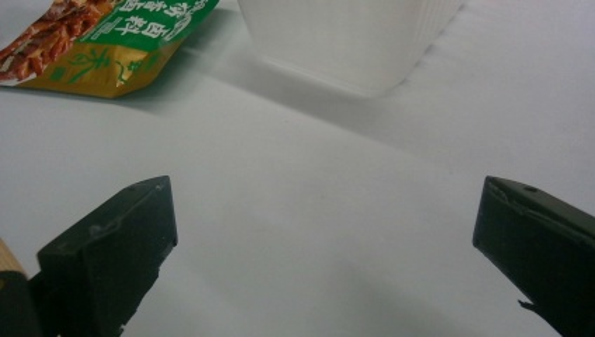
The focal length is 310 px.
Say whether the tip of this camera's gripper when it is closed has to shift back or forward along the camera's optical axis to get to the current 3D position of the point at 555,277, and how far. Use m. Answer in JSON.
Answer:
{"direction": "back", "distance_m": 0.047}

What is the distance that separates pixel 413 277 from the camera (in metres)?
0.143

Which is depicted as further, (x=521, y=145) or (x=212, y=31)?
(x=212, y=31)

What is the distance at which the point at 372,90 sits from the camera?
21.0 cm

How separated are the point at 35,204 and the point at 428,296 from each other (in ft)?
0.767

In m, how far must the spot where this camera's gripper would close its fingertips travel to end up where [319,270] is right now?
0.057

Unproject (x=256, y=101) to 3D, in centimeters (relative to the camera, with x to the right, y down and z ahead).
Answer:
(-3.0, -4.9, 22.6)

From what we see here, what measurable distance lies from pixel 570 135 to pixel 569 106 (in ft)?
0.087

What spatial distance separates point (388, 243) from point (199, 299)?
97 millimetres

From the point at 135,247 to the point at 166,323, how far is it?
9.5 cm

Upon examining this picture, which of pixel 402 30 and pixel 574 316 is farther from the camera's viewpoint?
pixel 402 30

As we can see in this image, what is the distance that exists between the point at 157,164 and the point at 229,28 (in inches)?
6.51

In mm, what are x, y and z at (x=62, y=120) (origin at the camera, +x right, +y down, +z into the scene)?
(-185, -38, 239)

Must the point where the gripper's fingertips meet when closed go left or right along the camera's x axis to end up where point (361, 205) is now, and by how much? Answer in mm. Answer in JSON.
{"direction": "right", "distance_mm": 26}

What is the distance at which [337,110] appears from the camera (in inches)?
8.32

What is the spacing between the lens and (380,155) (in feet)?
0.608

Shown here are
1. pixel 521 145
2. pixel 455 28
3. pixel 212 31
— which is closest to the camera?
pixel 521 145

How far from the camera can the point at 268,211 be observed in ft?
0.561

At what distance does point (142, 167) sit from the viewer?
200 mm

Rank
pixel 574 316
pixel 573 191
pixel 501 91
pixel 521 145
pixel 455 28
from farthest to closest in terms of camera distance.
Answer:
pixel 455 28 → pixel 501 91 → pixel 521 145 → pixel 573 191 → pixel 574 316

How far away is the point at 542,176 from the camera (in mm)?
166

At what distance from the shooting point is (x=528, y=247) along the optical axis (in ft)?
0.234

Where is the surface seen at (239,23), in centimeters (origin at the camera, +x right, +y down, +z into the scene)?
(-5.7, -14.3, 30.1)

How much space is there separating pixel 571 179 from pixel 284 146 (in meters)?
0.161

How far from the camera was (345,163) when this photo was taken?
0.184 m

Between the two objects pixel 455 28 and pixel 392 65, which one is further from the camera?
pixel 455 28

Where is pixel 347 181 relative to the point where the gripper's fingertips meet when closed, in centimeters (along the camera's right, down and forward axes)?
(2.0, 0.1, 6.4)
